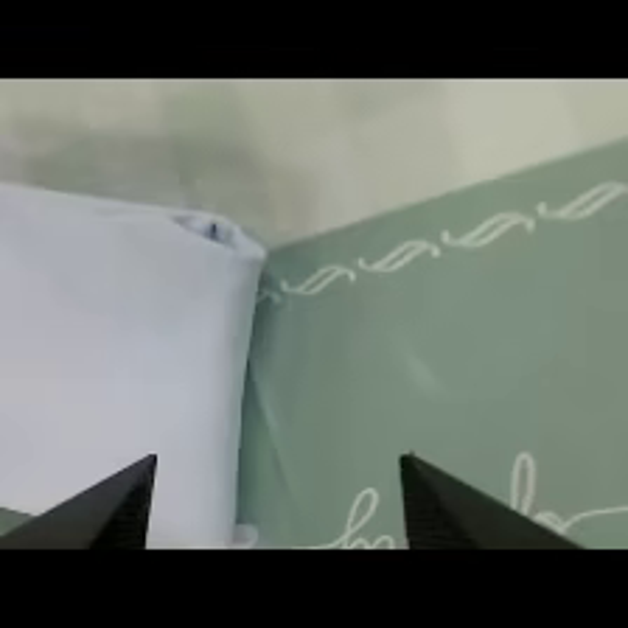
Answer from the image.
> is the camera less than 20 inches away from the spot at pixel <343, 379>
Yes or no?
Yes.
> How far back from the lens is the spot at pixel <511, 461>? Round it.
Around 10 inches.
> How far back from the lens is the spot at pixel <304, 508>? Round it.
Around 12 inches.
